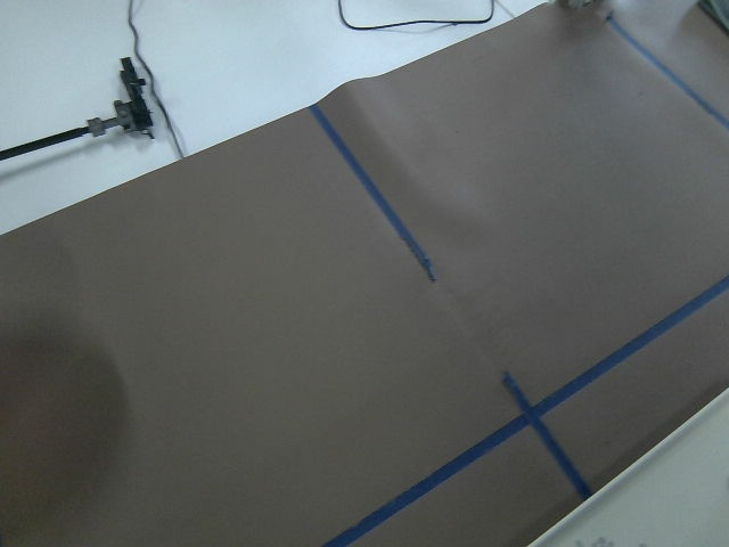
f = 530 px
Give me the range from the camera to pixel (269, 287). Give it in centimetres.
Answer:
About 50.8 cm.
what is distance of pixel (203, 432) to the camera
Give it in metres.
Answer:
0.450 m, roughly.
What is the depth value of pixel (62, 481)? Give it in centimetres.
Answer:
Maybe 43.6 cm.
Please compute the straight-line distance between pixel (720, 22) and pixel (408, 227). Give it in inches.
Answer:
Approximately 19.0 in.
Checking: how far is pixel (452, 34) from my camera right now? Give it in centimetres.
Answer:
It's roughly 65.5 cm from the lens.
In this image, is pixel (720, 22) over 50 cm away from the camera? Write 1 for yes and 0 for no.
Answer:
1
